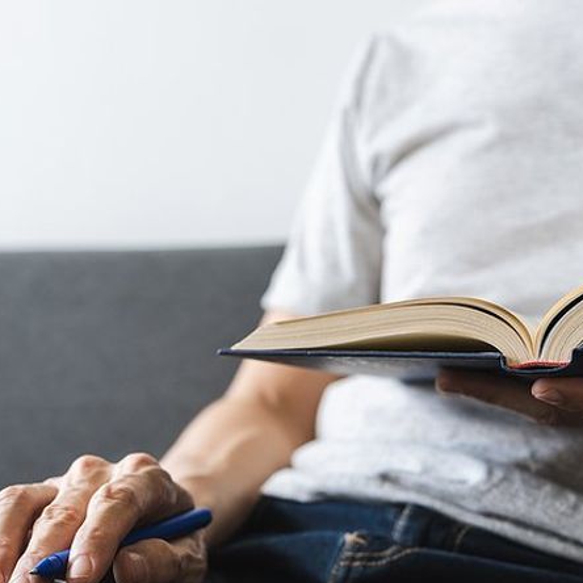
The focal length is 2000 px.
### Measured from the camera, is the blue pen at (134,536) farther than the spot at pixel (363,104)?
no

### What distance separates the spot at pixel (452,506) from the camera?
4.4ft

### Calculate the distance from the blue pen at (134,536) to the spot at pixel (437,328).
0.7ft

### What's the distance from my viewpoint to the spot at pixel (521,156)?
4.9ft

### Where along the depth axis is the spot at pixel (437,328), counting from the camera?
3.7ft

